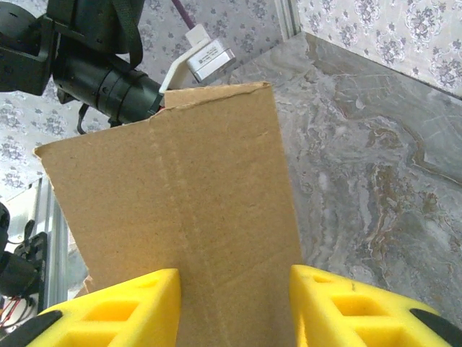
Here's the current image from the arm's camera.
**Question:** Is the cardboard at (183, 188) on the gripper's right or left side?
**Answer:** left

